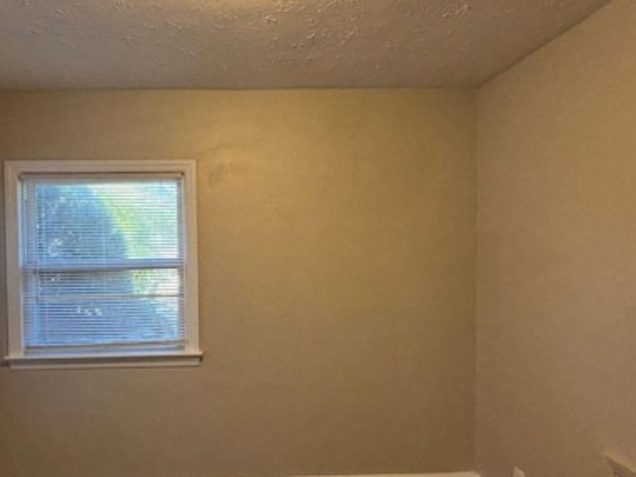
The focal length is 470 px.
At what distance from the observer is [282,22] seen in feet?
6.37

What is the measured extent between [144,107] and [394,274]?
1769 millimetres

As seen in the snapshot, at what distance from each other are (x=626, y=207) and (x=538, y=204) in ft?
1.68

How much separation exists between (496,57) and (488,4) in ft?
2.06

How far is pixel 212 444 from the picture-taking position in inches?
106

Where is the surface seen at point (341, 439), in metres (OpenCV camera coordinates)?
(0.12, 1.21, 2.83)

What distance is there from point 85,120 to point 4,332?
1.33m

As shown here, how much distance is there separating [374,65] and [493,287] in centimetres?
140

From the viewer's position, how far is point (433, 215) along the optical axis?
9.69 feet

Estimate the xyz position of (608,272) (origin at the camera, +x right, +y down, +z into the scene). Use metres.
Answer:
(1.11, 0.14, 2.06)

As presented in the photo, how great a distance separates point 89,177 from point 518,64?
2.37 metres

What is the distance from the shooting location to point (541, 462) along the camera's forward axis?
2409 millimetres

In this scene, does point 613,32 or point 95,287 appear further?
point 95,287

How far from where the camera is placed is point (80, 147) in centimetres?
254

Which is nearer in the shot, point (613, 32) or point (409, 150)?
point (613, 32)

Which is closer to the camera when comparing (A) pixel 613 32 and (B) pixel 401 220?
(A) pixel 613 32

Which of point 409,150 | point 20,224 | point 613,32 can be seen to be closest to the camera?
point 613,32

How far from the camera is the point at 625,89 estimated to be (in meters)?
1.97

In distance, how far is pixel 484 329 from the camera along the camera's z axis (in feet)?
9.60

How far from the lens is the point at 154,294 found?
8.69ft

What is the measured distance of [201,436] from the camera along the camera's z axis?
2.67 meters

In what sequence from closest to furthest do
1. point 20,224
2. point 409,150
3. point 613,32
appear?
point 613,32, point 20,224, point 409,150

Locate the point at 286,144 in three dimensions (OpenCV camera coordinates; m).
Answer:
(-0.21, -0.55, 2.79)
